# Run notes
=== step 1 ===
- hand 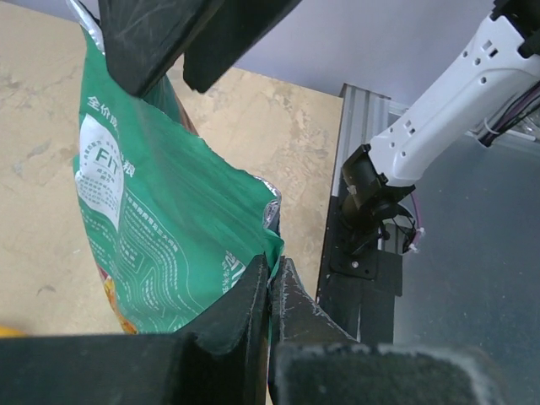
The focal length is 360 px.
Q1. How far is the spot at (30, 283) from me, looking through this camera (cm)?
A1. Estimated at 46.1 centimeters.

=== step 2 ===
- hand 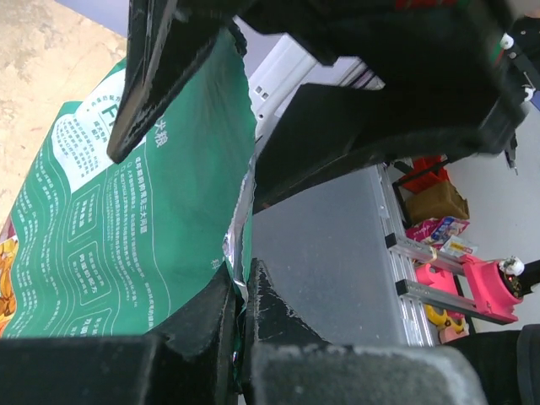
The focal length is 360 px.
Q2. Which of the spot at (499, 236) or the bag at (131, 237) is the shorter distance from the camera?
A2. I'd say the bag at (131, 237).

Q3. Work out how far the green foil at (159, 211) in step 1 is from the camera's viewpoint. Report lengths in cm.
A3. Depth: 17.2 centimeters.

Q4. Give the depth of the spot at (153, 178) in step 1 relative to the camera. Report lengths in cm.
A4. Around 16.5 centimeters.

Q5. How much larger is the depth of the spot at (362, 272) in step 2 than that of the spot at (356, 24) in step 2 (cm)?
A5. My estimate is 60.8 centimeters.

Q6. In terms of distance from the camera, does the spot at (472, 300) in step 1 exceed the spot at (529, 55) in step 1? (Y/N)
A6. Y

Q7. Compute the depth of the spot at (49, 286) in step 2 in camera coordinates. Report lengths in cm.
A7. 20.8 centimeters from the camera.

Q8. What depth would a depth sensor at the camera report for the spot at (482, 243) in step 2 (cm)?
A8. 247.8 centimeters.

